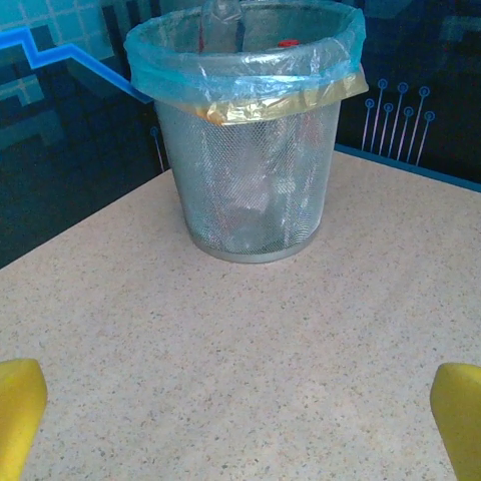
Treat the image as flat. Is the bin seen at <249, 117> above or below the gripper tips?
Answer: above
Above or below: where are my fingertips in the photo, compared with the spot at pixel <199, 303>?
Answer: below
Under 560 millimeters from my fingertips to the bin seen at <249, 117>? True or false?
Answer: true
